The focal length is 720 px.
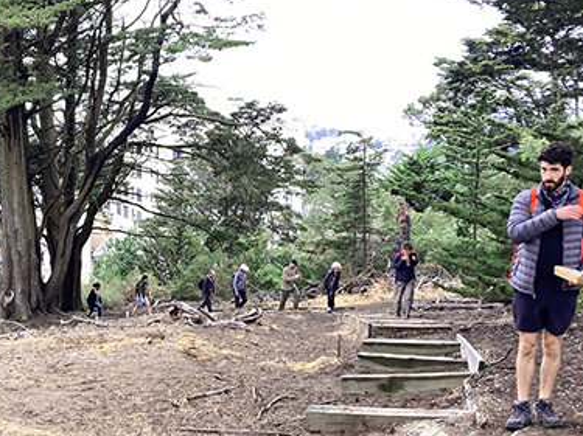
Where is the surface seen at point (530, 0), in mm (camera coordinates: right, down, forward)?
(4019, -3674, 12551)

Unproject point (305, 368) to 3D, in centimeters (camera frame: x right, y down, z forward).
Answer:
(18, 200, 952)

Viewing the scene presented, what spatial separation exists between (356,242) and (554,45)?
56.8 ft

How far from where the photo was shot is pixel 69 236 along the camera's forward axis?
68.3 feet

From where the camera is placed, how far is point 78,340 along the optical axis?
37.7 feet

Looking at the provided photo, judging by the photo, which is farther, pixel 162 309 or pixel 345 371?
pixel 162 309

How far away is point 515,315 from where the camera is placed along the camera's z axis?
4.58 metres

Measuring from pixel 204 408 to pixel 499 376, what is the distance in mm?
2927

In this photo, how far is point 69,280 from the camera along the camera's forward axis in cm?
2199

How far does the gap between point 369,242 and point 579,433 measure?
2677 centimetres

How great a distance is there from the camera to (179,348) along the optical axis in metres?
10.1

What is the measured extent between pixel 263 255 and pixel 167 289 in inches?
202

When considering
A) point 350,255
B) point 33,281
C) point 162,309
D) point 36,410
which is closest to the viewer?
point 36,410

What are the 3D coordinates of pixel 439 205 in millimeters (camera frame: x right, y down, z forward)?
(2156, -182, 10779)

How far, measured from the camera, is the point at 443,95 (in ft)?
123

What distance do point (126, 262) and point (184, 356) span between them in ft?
85.6

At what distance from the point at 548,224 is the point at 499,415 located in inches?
53.8

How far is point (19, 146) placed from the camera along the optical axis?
1843 cm

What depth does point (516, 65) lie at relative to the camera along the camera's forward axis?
115ft

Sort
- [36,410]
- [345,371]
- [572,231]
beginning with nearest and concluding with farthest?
[572,231], [36,410], [345,371]

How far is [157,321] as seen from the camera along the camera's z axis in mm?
14631

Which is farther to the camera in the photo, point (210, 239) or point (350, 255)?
point (350, 255)

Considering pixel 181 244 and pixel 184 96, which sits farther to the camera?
pixel 181 244
